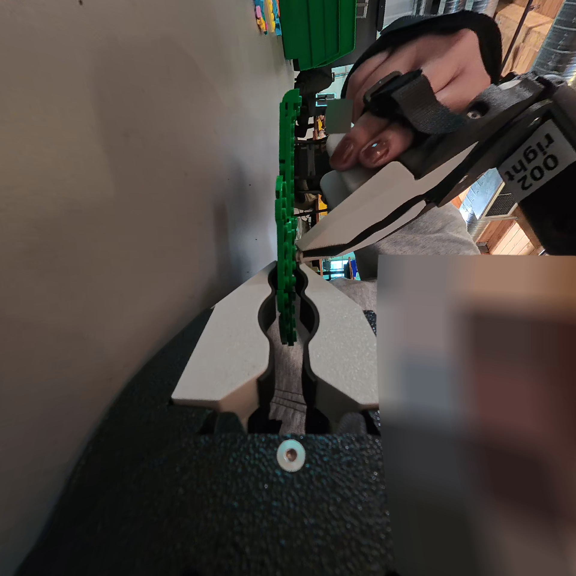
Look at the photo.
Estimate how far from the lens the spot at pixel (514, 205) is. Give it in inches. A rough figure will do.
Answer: About 117in from the camera.
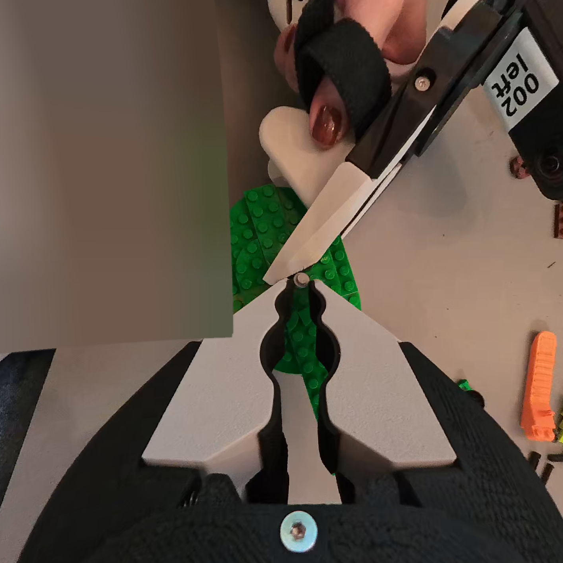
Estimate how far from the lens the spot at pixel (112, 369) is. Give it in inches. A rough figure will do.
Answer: About 7in from the camera.
